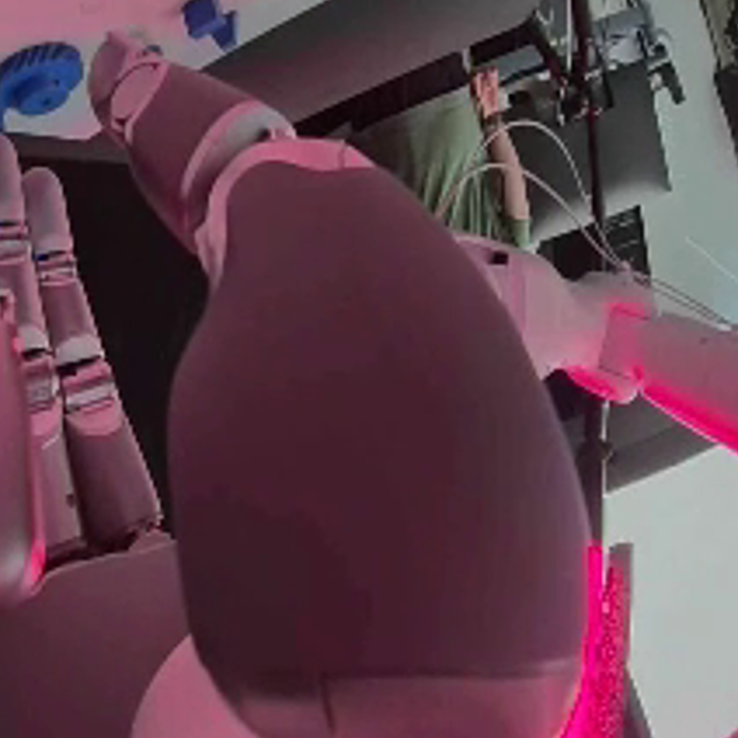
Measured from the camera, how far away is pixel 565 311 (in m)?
0.472

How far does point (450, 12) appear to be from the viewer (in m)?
0.481

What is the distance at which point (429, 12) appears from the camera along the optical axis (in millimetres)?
453

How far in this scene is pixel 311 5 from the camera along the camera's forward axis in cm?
31.3

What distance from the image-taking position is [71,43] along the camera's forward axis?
203 mm

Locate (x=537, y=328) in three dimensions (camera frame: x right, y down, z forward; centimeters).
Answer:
(16.0, -2.5, 44.6)

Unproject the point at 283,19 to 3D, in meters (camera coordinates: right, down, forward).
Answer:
(-0.052, -0.214, 0.316)

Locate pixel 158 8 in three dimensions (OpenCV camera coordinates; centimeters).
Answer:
(-11.0, -16.8, 21.5)

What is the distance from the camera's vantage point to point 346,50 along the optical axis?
469 mm

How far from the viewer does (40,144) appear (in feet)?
1.076

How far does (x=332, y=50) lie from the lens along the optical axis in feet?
1.469

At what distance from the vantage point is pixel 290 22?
34.3cm
